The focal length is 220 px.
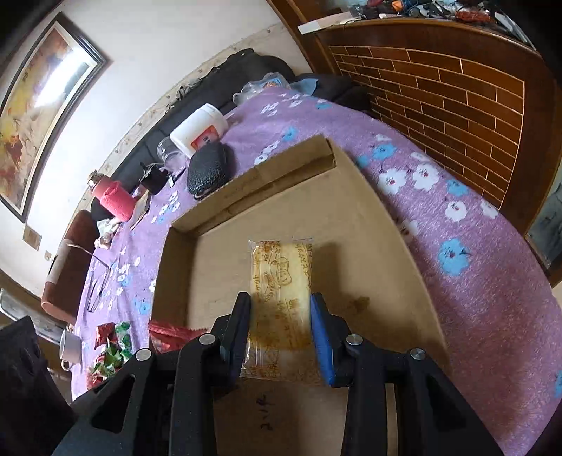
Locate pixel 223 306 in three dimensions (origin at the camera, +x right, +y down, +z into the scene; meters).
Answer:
(-0.049, 0.058, 0.184)

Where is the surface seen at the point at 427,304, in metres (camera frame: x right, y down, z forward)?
(0.070, 0.029, 0.080)

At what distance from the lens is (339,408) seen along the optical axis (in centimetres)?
9.8

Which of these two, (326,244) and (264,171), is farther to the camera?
(264,171)

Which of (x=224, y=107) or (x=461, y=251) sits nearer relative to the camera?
(x=461, y=251)

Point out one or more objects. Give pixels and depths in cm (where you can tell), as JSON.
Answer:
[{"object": "white mug", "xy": [70, 347]}, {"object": "yellow biscuit packet", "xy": [281, 281], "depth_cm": 12.2}, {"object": "box floor", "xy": [379, 253], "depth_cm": 13.8}]

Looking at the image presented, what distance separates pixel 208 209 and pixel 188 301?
10.3 cm

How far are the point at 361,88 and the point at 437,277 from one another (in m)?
1.061

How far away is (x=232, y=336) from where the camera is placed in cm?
7.9

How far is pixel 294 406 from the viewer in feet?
0.361

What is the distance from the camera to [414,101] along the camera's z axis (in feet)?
1.814

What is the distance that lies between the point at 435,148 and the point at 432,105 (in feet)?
0.665

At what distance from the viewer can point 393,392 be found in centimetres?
8.9

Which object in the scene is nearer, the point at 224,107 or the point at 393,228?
the point at 393,228

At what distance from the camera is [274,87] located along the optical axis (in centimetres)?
45.9

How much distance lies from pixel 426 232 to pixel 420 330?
2.58 inches

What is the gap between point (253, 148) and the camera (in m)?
0.301

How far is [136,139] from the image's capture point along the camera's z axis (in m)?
1.265
